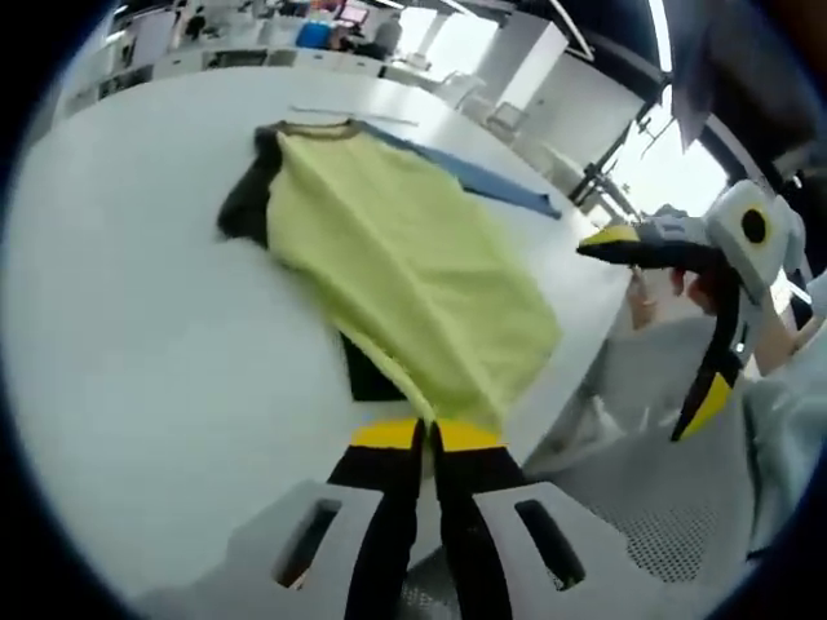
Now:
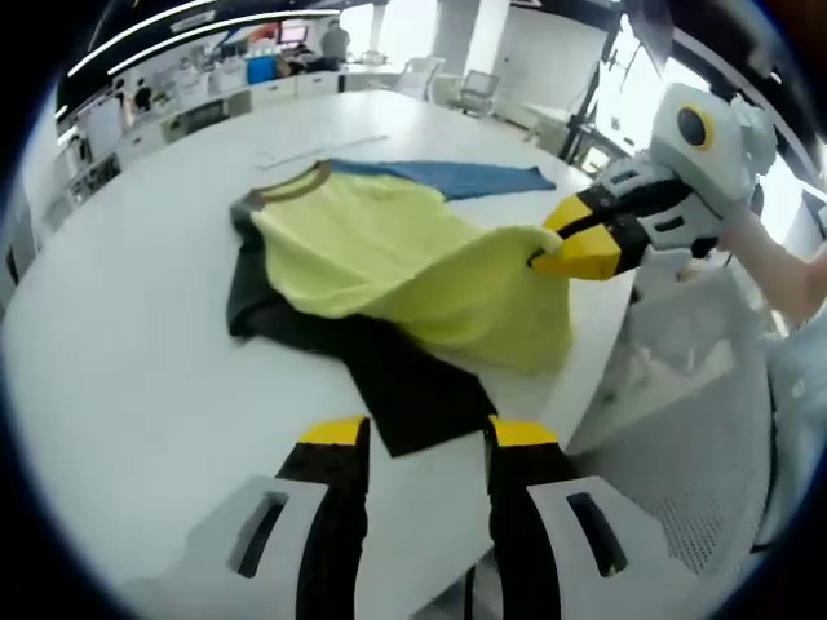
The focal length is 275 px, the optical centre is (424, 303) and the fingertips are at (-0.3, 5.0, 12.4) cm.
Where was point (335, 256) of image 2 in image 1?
[342, 193]
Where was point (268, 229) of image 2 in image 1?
[289, 152]
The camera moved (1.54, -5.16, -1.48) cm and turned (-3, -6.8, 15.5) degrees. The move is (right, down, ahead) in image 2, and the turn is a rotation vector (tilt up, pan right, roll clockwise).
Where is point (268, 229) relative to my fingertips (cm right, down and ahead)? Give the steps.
In image 1: (289, 152)
Lens distortion: too large to triangulate
Estimated depth: about 24.2 cm
Right of the camera: about -16.1 cm
Down from the camera: about -7.6 cm
From the fingertips = (right, down, depth) - fingertips = (-16.1, -7.6, 24.2) - (-0.3, 5.0, 12.4) = (-15.8, -12.6, 11.8) cm
Would the fingertips close on that exact spot? no
